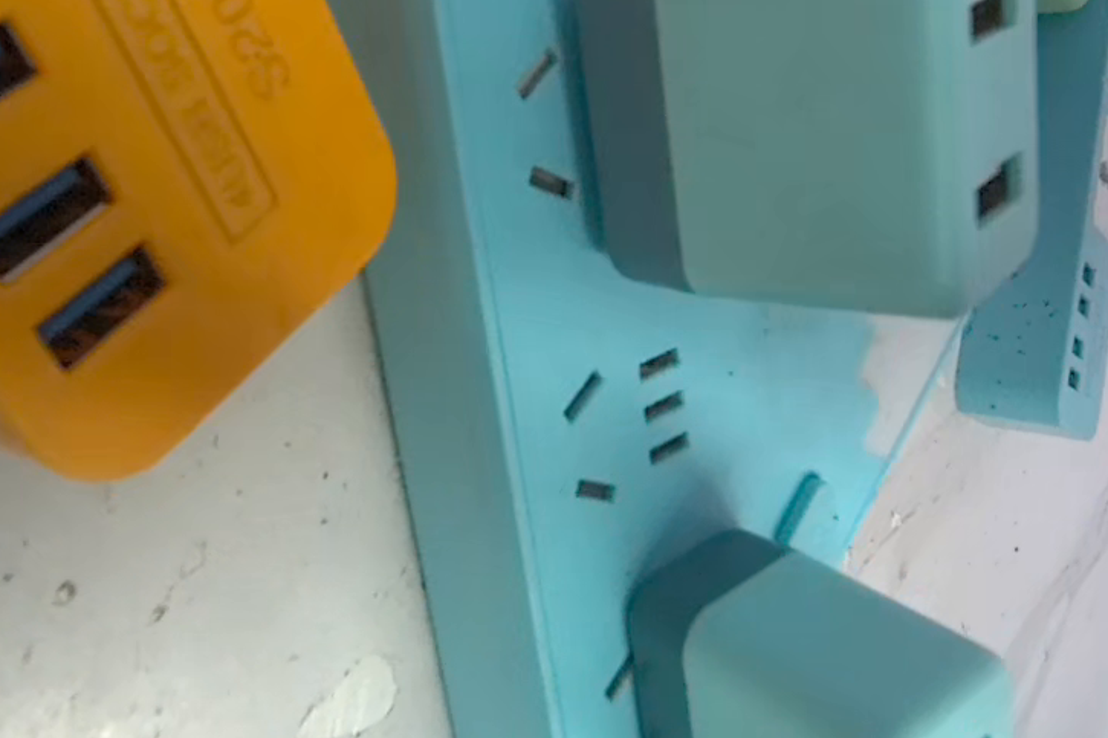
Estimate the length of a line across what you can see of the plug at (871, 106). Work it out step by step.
Real size: about 5.1 cm
Edge pixels: (587, 121), (1033, 99)
Size in pixels = sqrt((1033 - 587)^2 + (121 - 99)^2) = 447 px
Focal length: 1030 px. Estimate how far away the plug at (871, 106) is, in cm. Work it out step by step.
Distance = focal length * real size / size in pixels = 1030 * 5.1 / 447 = 11.8 cm
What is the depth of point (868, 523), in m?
0.292
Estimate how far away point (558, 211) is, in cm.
13.9
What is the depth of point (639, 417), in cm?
15.3
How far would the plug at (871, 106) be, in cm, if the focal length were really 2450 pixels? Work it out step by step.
Distance = focal length * real size / size in pixels = 2450 * 5.1 / 447 = 28.0 cm
